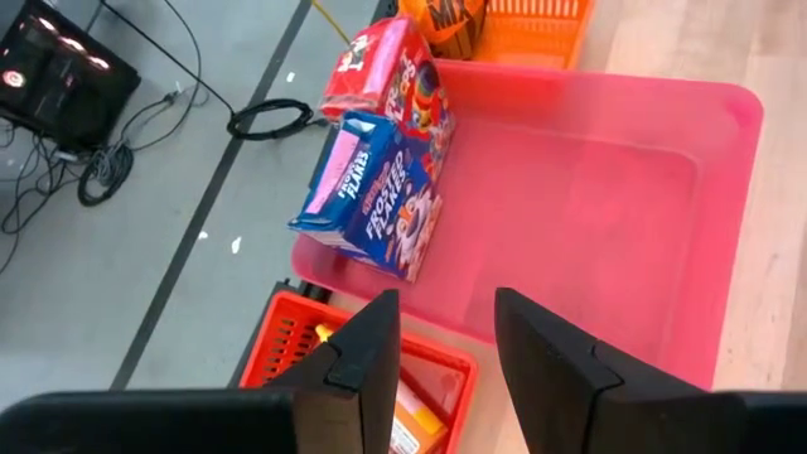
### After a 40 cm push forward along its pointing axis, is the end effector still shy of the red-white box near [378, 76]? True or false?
False

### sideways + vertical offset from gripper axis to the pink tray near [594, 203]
Right 12.7 cm, down 2.7 cm

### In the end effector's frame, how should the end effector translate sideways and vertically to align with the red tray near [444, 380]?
Right 1.6 cm, down 14.4 cm

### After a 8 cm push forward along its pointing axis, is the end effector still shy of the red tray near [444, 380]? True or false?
True

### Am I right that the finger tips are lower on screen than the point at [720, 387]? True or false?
False

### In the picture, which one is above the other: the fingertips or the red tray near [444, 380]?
The fingertips

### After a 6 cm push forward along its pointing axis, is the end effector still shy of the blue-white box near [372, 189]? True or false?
True

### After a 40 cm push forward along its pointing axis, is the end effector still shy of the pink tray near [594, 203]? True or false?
False

